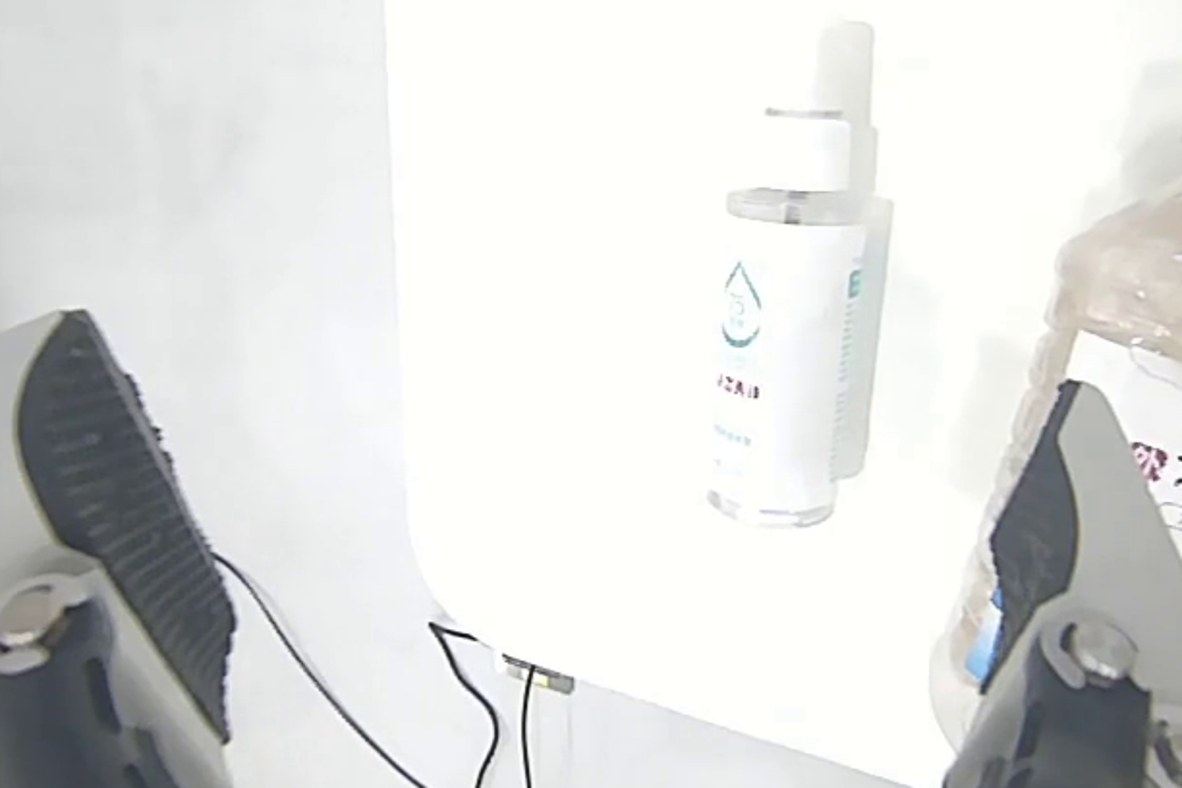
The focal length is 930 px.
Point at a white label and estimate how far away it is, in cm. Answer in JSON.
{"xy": [787, 275], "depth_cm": 24.8}
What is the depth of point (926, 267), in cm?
26.5
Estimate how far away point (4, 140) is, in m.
1.443
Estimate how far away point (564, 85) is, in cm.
30.4
